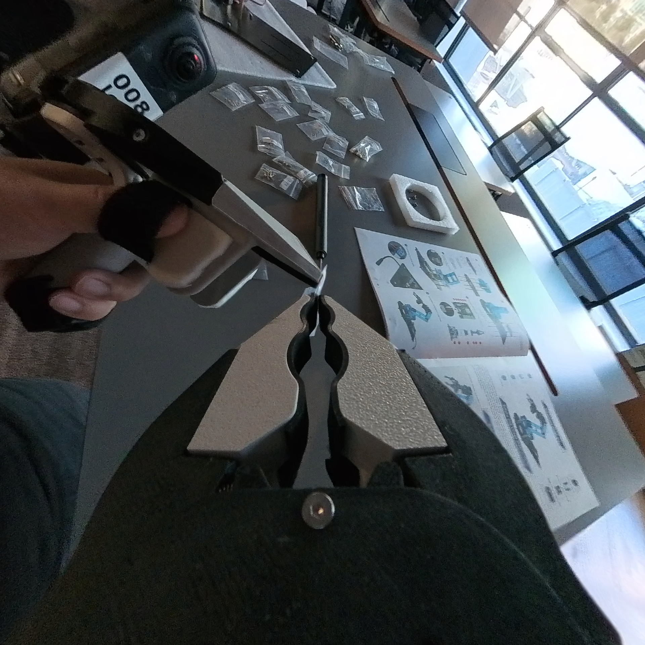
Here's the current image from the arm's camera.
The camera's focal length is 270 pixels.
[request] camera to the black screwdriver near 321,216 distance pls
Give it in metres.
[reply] 0.365m
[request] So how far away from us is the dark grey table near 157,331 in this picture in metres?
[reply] 0.232m
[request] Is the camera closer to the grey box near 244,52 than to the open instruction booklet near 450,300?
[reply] Nope
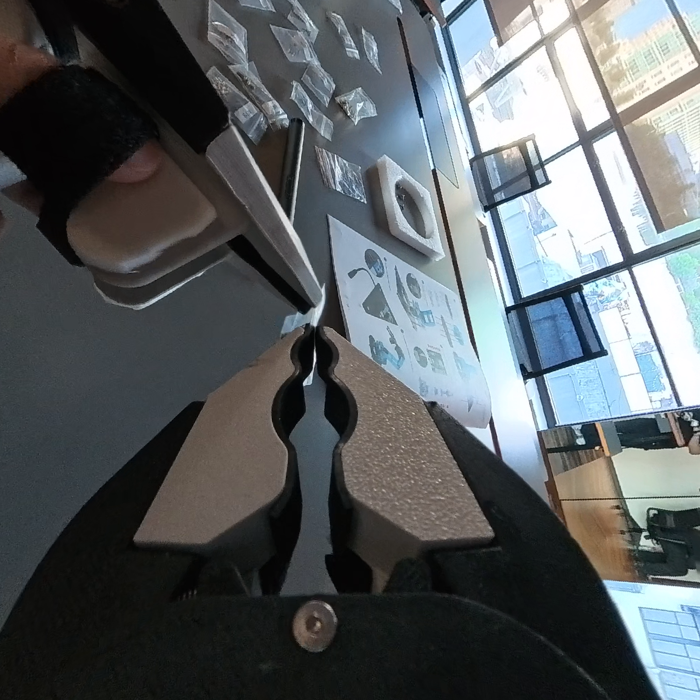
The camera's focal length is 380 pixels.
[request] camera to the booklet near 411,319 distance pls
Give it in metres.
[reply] 0.454m
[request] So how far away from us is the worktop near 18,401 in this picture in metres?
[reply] 0.157m
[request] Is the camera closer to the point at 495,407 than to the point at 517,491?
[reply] Nope
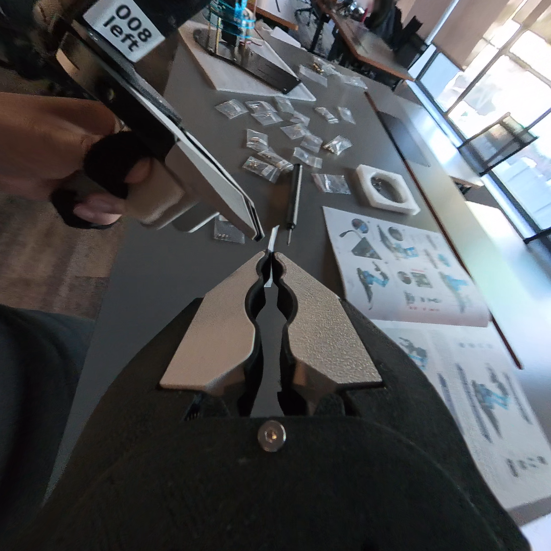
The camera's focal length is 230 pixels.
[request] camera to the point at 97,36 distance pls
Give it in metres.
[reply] 0.146m
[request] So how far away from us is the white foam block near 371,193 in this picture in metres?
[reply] 0.463m
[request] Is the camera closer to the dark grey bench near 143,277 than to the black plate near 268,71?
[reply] Yep
